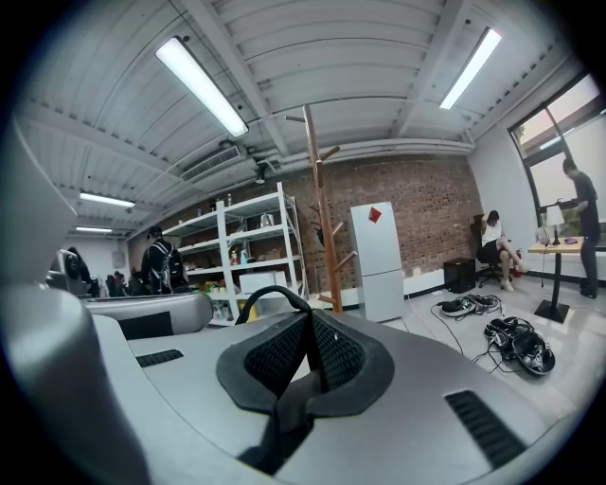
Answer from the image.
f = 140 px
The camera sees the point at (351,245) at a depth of 82.9 inches.
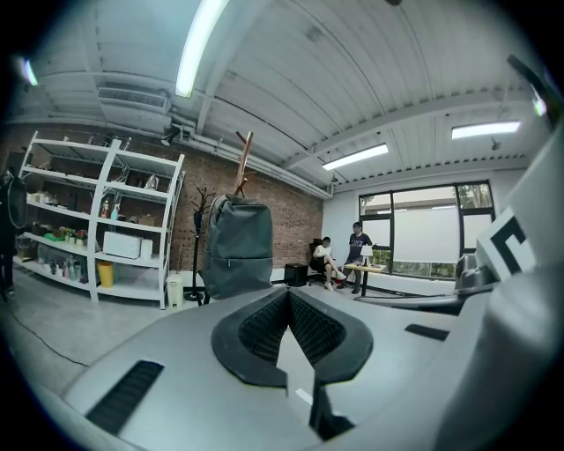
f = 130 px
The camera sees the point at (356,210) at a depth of 131.5 inches.
